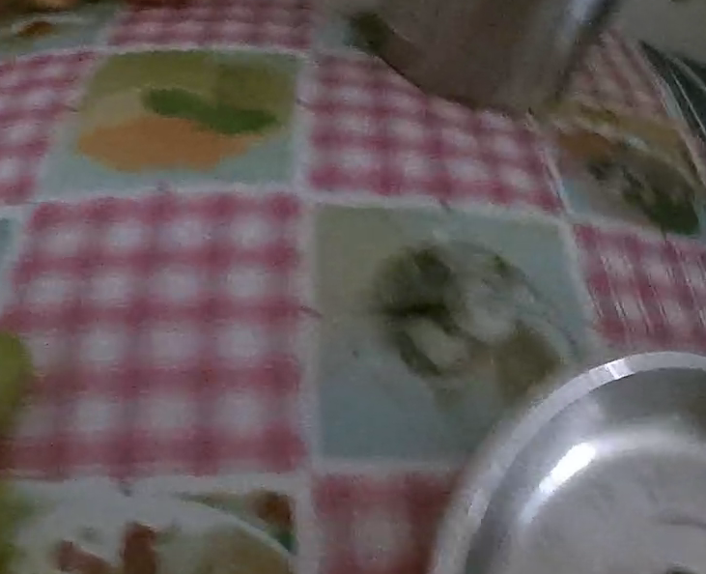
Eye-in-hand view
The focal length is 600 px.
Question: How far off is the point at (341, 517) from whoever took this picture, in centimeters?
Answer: Roughly 18.0 cm from the viewpoint.

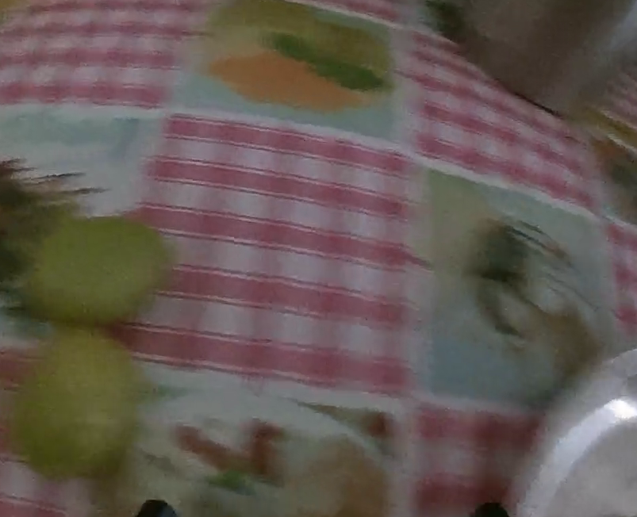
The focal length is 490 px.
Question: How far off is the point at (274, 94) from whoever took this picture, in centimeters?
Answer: Roughly 24.3 cm from the viewpoint.

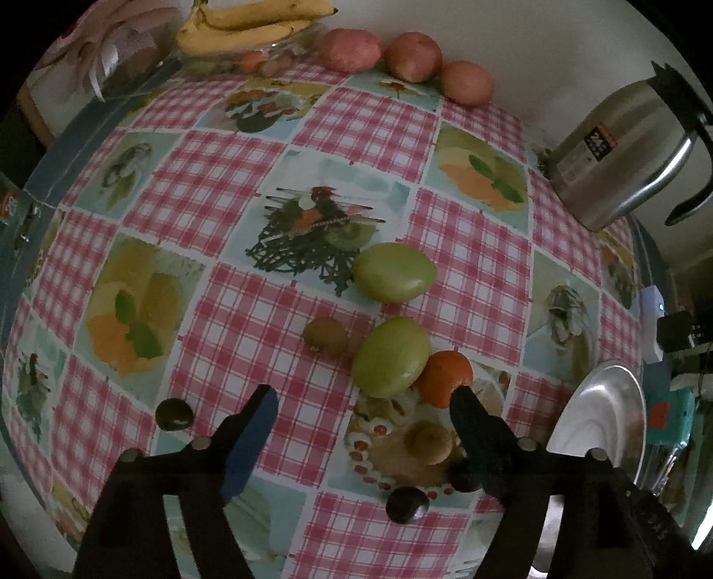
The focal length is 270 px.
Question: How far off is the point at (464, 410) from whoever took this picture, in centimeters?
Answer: Roughly 9.3 cm from the viewpoint.

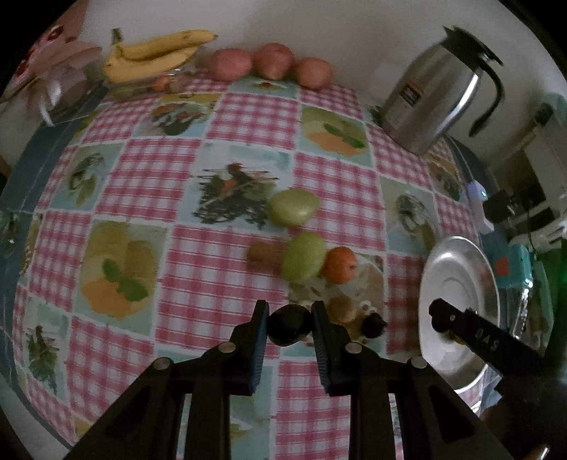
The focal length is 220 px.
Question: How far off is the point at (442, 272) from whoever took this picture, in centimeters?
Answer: Roughly 26.1 cm from the viewpoint.

